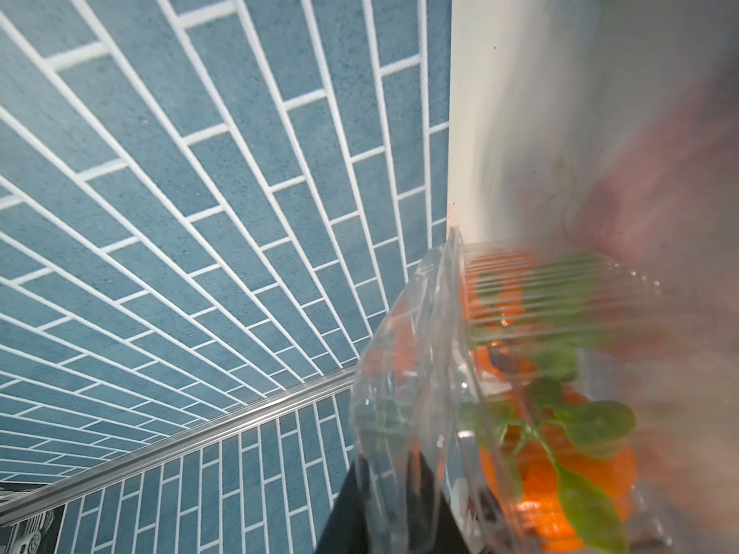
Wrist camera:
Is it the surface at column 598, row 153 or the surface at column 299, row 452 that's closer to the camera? In the comparison between the surface at column 598, row 153 and the surface at column 299, row 452, the closer to the camera is the surface at column 598, row 153.
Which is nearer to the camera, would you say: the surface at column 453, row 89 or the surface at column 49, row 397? Of the surface at column 453, row 89 and the surface at column 49, row 397, the lower depth value goes to the surface at column 453, row 89.
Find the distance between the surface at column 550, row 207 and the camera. The distance between the lens and the surface at column 550, row 207 is 17.4 centimetres.
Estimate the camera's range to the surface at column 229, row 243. Looking through the camera, the surface at column 229, row 243 is about 33.2 centimetres away.
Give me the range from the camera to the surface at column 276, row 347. The surface at column 276, row 347 sits 50.8 centimetres from the camera.
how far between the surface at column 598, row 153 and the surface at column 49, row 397 Between the surface at column 598, row 153 and the surface at column 49, row 397, the distance is 63.0 centimetres.
